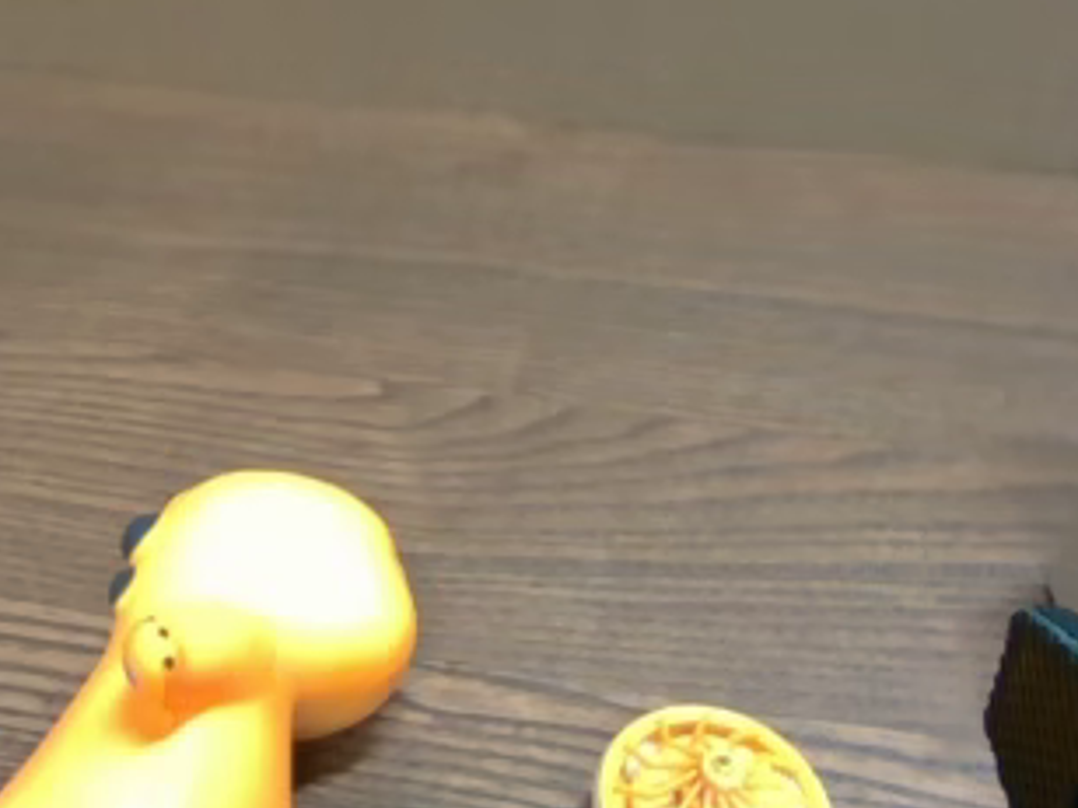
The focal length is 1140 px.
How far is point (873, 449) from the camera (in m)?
0.389
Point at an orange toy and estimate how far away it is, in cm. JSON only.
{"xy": [260, 638], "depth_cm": 23.2}
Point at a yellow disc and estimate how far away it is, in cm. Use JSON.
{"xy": [705, 785], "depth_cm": 25.0}
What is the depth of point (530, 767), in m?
0.277
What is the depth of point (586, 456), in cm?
38.1
